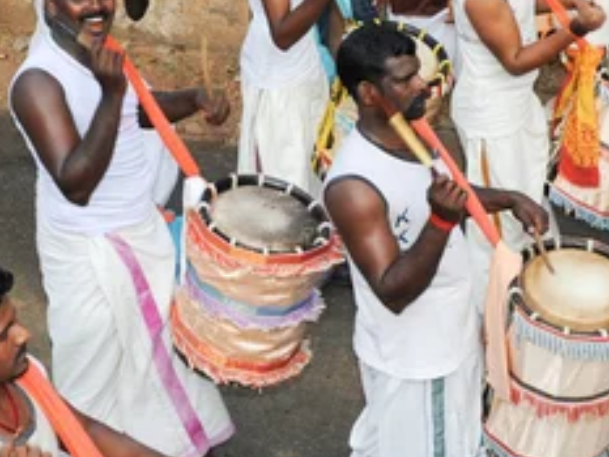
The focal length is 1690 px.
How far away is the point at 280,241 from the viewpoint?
579 centimetres

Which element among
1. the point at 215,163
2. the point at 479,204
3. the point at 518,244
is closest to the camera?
the point at 479,204

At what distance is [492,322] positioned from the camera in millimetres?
5678

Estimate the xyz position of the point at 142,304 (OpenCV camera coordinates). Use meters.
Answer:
(-0.59, 0.28, 6.15)

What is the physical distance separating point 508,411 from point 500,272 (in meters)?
0.51

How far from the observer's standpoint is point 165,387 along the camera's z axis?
6.28 meters

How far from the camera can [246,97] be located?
7688mm

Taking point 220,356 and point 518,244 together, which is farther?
point 518,244

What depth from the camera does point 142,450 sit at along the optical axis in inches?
182

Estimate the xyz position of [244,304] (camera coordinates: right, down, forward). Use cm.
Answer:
(-20, 26, 573)

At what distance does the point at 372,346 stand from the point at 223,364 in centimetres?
54

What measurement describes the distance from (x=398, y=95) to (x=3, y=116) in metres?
5.10

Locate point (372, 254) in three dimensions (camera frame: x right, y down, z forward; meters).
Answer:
(0.21, 0.08, 5.34)

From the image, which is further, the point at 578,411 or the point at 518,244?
the point at 518,244

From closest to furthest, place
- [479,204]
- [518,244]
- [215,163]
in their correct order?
[479,204]
[518,244]
[215,163]

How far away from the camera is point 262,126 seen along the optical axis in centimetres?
763

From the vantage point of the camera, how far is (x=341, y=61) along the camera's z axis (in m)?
5.46

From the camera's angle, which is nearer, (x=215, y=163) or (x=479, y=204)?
(x=479, y=204)

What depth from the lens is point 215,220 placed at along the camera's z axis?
5.84 m

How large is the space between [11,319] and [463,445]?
6.95ft

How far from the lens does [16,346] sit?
411cm

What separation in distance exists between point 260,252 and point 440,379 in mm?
735

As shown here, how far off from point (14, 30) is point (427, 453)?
6.13m
